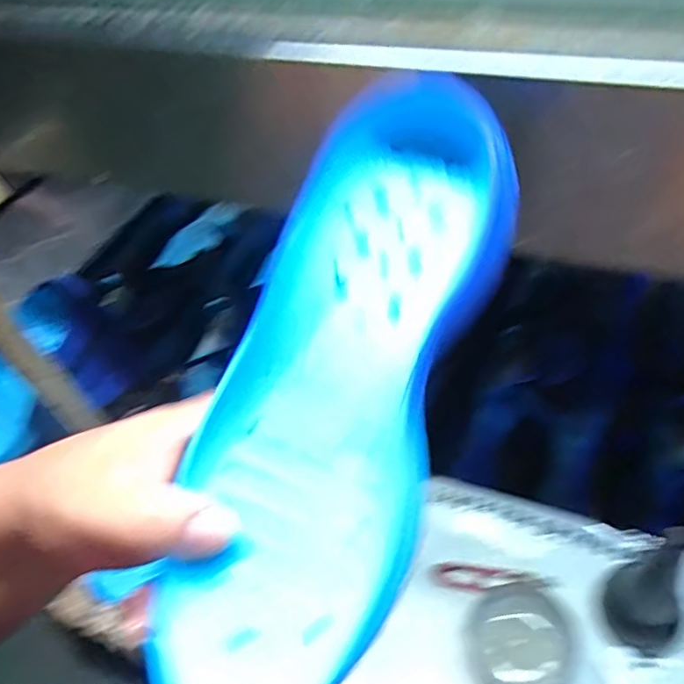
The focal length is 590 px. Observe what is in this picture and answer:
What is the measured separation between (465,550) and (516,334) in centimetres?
26.4

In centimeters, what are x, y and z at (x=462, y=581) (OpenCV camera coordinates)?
(10.7, 21.3, 50.6)

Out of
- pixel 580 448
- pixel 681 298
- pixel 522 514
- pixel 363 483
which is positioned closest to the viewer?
pixel 363 483

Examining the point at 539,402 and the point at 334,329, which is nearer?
the point at 334,329

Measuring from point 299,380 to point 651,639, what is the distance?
399mm

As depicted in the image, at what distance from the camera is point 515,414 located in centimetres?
66.0

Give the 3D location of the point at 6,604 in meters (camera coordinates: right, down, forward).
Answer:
(-0.159, 0.125, 0.285)

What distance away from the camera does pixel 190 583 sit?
0.701 feet

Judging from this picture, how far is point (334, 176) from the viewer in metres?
0.225

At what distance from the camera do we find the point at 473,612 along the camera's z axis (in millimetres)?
450

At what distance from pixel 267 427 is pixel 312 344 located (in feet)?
0.120

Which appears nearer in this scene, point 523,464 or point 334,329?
point 334,329

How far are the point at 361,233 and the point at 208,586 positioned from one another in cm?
14.3

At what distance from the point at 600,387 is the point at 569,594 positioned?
0.901 feet

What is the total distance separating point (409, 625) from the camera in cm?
49.9

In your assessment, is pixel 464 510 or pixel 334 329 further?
pixel 464 510

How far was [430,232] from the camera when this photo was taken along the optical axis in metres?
0.220

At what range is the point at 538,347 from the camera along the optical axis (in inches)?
26.03

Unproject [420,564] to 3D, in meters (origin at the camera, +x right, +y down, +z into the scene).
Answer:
(0.070, 0.199, 0.515)

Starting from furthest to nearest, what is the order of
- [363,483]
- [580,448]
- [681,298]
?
1. [681,298]
2. [580,448]
3. [363,483]

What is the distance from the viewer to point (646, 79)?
216 mm

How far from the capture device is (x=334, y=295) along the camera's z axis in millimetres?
224

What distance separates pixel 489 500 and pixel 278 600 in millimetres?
374
